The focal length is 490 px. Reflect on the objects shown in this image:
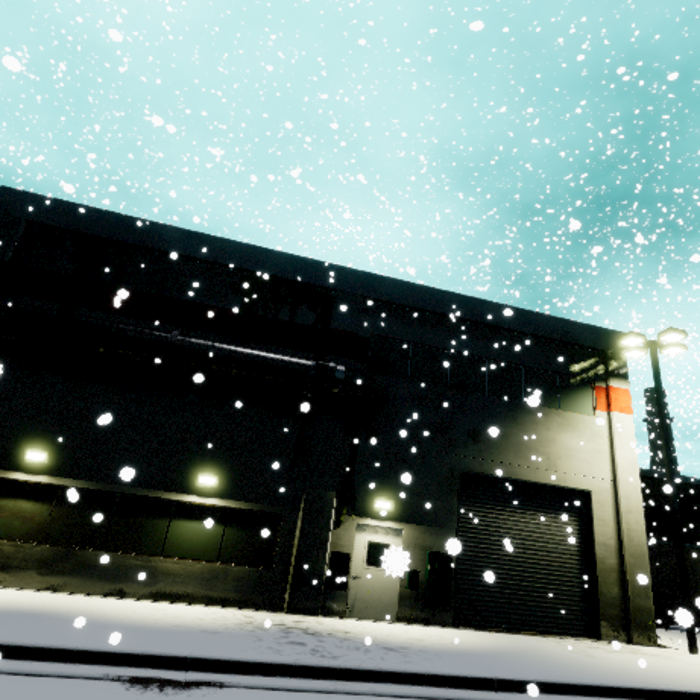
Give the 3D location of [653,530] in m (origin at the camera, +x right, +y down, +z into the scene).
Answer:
(18.71, 11.11, 29.28)

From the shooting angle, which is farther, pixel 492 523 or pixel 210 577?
pixel 492 523

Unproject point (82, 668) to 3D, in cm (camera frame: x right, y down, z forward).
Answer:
(-366, 440, 710)

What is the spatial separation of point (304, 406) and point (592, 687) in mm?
7143

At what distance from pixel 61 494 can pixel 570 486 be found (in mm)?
15792

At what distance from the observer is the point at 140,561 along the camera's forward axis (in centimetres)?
1345

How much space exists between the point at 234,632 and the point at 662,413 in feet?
49.3

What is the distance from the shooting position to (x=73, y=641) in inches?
297

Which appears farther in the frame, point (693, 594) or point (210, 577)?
point (693, 594)

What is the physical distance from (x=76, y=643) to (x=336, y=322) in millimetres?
11199

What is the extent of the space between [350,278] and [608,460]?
37.8 ft

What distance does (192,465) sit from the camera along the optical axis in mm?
14486

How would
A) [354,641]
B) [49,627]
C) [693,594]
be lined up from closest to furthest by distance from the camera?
1. [49,627]
2. [354,641]
3. [693,594]

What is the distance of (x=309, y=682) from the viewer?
7578 millimetres

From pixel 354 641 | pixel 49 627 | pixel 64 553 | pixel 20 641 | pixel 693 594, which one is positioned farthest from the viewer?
pixel 693 594

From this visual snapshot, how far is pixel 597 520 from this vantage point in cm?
1657

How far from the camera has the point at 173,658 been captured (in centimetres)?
751

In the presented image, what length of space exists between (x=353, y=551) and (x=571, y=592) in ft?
24.8

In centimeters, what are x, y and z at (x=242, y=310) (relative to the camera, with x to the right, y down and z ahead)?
(-352, -130, 1629)

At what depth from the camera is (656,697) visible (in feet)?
28.7

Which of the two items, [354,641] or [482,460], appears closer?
[354,641]

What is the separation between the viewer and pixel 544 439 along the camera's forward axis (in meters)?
17.2

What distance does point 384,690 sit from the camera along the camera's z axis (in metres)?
7.59
